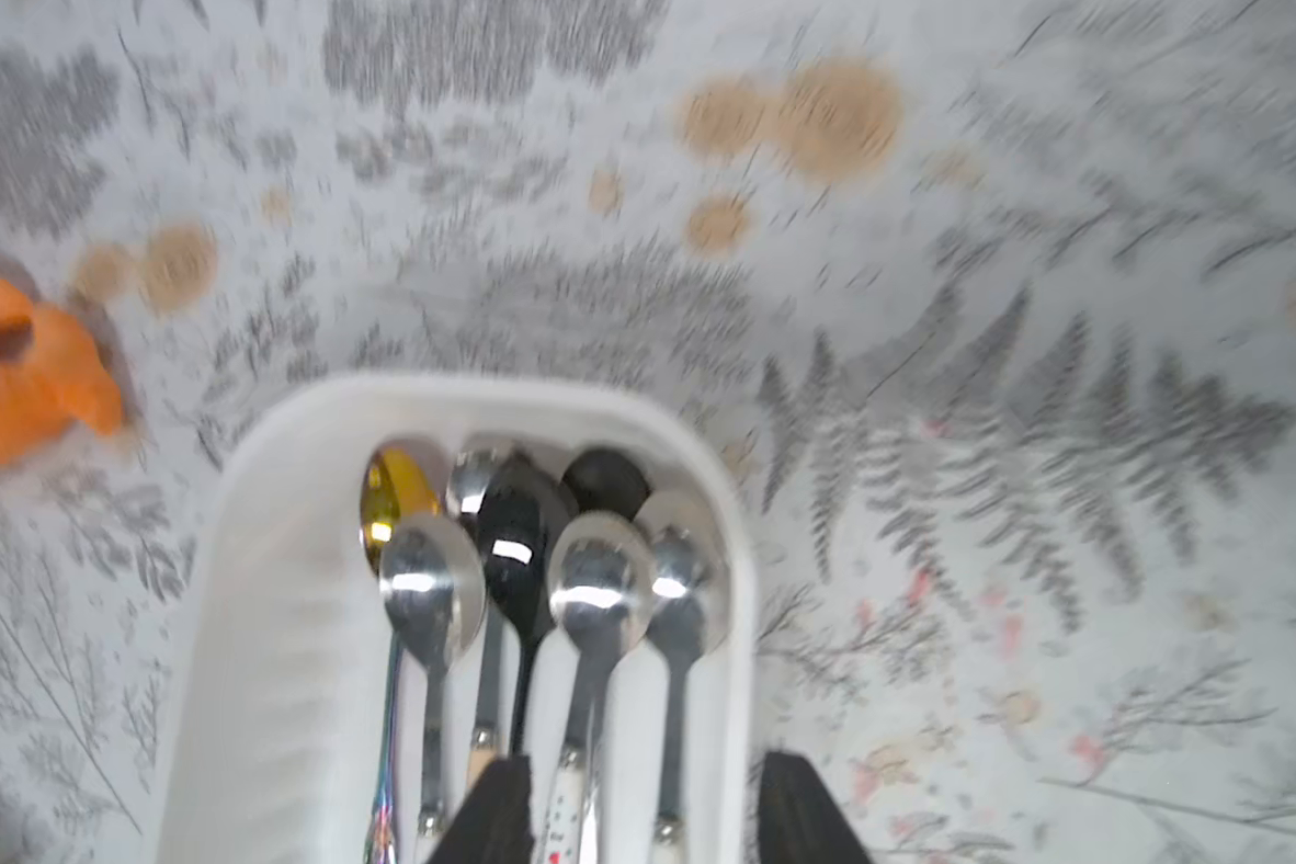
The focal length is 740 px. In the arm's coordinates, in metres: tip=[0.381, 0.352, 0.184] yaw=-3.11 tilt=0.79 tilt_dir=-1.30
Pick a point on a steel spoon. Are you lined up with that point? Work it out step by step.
Steel spoon: pixel (689, 625)
Spot straight below the gripper: (763, 690)
Gap right in the image ~ -0.020 m
Gap up in the image ~ 0.020 m
Image right, in the arm's axes = (cos(yaw), sin(yaw)) = (cos(-3.11), sin(-3.11)) = (-1.000, -0.032)
Image up, in the arm's axes = (-sin(yaw), cos(yaw)) = (0.032, -1.000)
Move = gap right * image right + gap up * image up = -0.020 * (-1.000, -0.032) + 0.020 * (0.032, -1.000) = (0.021, -0.019) m
New position = tip + move = (0.381, 0.352) + (0.021, -0.019) = (0.402, 0.333) m
Distance to move = sqrt(0.021**2 + (-0.019)**2) = 0.028 m
Lined up (within 0.02 m)? 0.028 >= 0.02, so no
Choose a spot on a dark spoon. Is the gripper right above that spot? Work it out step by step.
Dark spoon: pixel (527, 506)
Spot straight below the gripper: (763, 690)
Gap right in the image ~ -0.070 m
Gap up in the image ~ 0.053 m
Image right, in the arm's axes = (cos(yaw), sin(yaw)) = (cos(-3.11), sin(-3.11)) = (-1.000, -0.032)
Image up, in the arm's axes = (-sin(yaw), cos(yaw)) = (0.032, -1.000)
Move = gap right * image right + gap up * image up = -0.070 * (-1.000, -0.032) + 0.053 * (0.032, -1.000) = (0.072, -0.051) m
New position = tip + move = (0.381, 0.352) + (0.072, -0.051) = (0.453, 0.301) m
Distance to move = sqrt(0.072**2 + (-0.051)**2) = 0.088 m
Lined up (within 0.02 m)? 0.088 >= 0.02, so no
